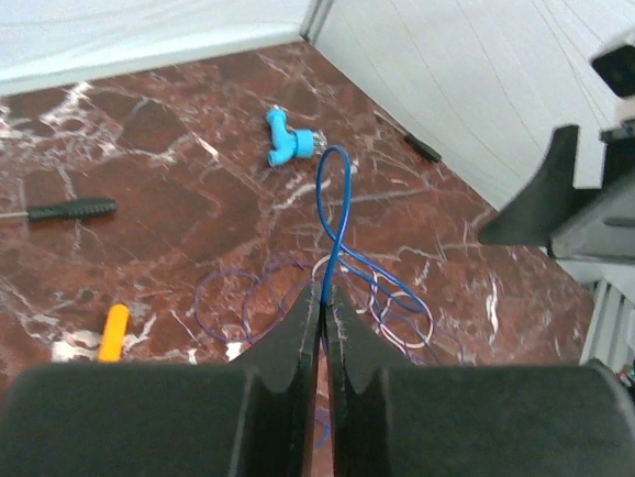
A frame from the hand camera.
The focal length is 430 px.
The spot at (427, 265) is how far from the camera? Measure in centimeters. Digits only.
57.9
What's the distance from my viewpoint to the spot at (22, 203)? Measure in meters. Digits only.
0.402
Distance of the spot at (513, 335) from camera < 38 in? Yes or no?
yes
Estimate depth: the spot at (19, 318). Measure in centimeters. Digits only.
34.5
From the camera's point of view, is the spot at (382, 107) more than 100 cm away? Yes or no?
no
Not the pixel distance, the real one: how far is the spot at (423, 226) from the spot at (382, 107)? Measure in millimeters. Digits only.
295
